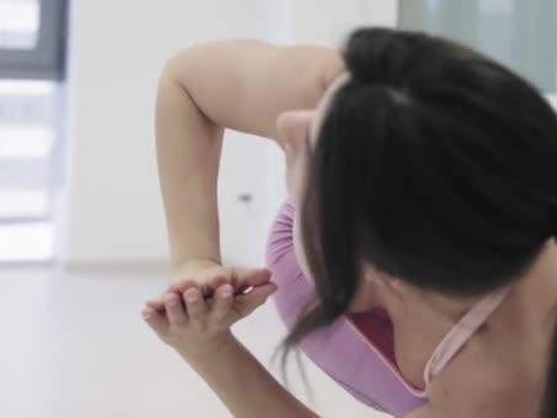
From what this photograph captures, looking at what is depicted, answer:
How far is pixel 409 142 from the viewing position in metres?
0.80

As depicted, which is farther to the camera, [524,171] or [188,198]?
[188,198]

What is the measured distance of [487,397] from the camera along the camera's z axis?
1.05 meters

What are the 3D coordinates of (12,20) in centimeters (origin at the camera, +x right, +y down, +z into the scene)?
(-99, -71, 424)

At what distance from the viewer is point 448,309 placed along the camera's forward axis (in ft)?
3.21

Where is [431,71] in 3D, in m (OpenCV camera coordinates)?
(0.11, -0.10, 0.81)

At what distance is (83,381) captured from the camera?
280cm

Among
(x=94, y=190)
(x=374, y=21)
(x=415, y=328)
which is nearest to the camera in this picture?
(x=415, y=328)

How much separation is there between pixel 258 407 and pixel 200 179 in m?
0.26

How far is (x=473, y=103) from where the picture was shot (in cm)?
80

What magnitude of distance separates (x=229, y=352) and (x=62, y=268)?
2.92 meters

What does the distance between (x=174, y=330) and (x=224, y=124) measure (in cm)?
25

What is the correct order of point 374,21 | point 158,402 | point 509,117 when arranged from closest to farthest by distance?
1. point 509,117
2. point 158,402
3. point 374,21

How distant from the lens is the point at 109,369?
291cm

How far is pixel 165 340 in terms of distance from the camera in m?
1.18

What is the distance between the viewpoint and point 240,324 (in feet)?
10.9

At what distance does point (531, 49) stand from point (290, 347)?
2376 mm

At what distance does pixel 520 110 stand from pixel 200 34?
329 centimetres

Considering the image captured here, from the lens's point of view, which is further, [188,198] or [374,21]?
[374,21]

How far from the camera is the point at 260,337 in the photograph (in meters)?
3.21

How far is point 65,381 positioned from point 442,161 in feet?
7.09

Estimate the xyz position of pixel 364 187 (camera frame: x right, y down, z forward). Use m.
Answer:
(0.06, -0.02, 0.81)

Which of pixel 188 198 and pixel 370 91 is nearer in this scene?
pixel 370 91
